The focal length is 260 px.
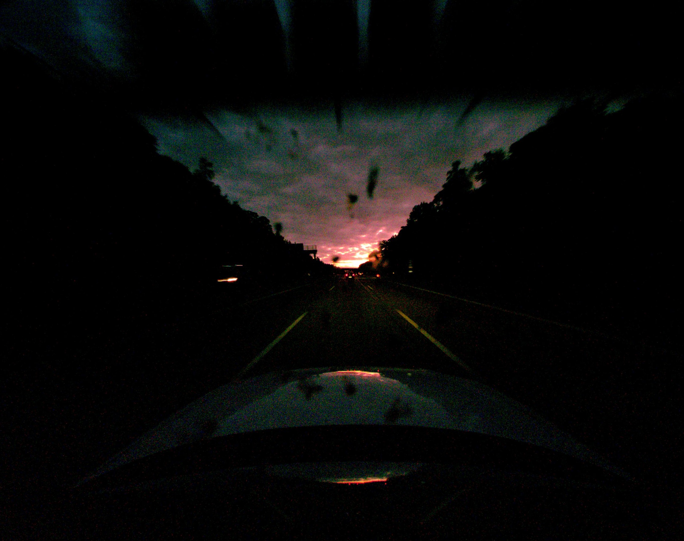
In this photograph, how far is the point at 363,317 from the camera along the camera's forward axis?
8.21 meters

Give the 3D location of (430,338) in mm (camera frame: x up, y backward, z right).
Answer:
(-1496, -5597, 1825)

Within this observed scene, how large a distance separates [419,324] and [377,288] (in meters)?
14.6

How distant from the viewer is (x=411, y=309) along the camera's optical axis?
9.64 meters

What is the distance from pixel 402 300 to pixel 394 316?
4.60 metres

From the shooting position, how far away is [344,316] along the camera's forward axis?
8410 millimetres

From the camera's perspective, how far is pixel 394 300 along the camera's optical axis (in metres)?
12.6

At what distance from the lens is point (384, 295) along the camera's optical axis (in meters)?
15.3

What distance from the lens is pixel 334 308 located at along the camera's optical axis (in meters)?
10.3

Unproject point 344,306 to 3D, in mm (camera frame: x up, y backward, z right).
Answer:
(-1583, -10886, -82)

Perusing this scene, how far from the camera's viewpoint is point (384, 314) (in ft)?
28.8

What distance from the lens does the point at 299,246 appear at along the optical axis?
185 feet

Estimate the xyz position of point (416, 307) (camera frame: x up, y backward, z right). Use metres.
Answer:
(-1.50, -10.06, 2.73)

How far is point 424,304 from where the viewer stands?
11.0 metres
